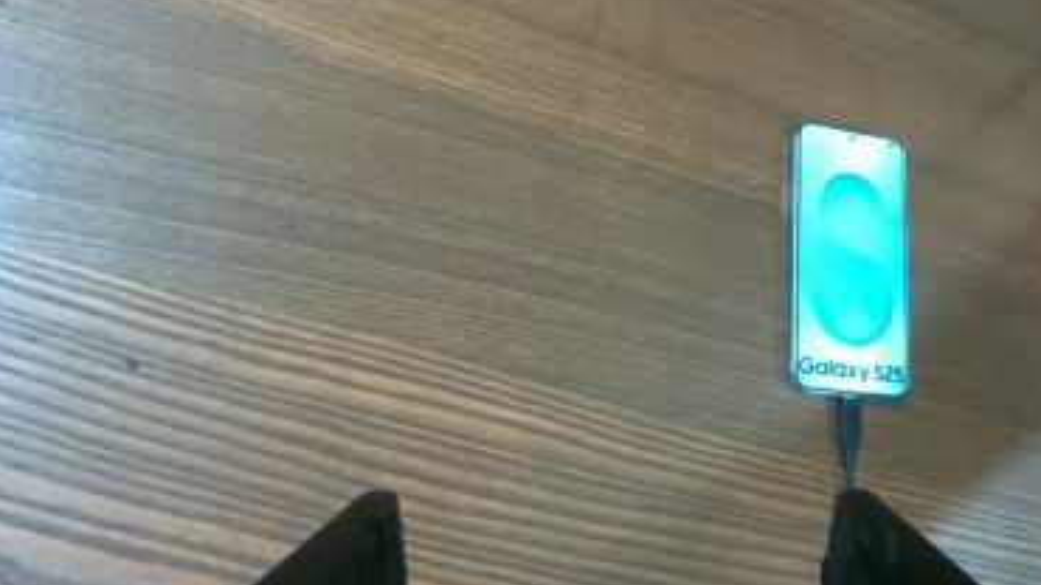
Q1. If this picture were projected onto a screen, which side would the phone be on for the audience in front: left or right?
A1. right

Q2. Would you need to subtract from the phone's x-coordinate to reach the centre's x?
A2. yes

